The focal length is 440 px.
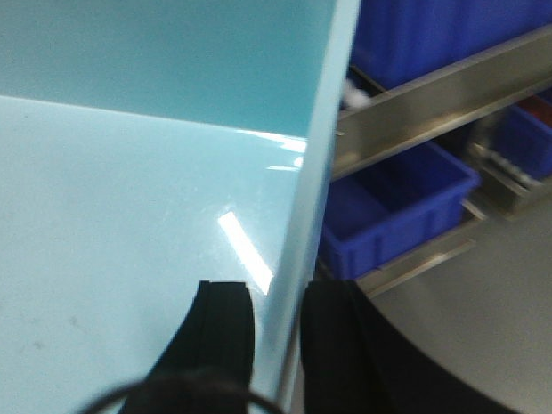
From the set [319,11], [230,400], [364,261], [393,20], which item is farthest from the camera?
[364,261]

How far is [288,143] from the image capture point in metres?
0.248

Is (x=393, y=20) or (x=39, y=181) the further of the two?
(x=393, y=20)

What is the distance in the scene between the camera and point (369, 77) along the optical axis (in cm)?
56.1

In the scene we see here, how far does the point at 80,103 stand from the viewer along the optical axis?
0.784ft

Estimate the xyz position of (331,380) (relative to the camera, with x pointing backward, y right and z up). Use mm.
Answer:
(-80, 10, -31)

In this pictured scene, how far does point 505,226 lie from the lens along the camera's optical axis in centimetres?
109.0

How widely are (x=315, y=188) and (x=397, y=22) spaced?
1.338 feet

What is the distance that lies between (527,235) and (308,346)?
3.803ft

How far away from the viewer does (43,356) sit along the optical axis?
0.727 feet

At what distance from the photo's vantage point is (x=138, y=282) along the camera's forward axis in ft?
0.747

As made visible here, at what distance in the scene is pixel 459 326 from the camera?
3.327ft

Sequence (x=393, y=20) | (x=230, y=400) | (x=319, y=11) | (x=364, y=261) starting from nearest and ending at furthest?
(x=230, y=400) → (x=319, y=11) → (x=393, y=20) → (x=364, y=261)

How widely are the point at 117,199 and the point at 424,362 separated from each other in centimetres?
18.3

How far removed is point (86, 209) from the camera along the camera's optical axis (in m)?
0.223

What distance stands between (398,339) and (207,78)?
189mm

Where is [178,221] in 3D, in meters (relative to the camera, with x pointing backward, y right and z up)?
(-0.226, -0.050, -0.007)

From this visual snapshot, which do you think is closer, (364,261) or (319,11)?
(319,11)

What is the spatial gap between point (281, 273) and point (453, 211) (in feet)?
3.124

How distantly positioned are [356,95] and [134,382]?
432 millimetres

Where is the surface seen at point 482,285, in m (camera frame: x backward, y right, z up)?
(-1.040, 0.480, -0.182)

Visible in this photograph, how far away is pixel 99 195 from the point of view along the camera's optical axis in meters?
0.224

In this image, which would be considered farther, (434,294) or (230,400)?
(434,294)
